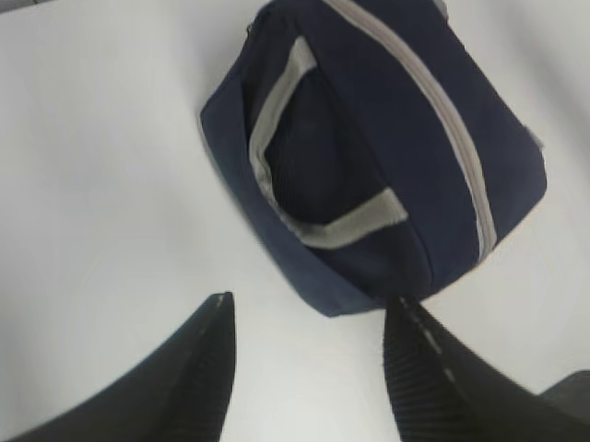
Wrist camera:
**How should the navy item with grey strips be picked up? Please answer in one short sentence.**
Pinch a raised fold or edge of the fabric firmly and lift it slowly.

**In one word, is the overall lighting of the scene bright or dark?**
Bright.

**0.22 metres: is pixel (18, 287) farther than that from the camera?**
Yep

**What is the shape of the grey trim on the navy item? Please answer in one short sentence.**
The grey trim forms long, narrow strips, some of which are curved.

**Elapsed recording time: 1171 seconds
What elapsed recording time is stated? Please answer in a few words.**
1171 seconds.

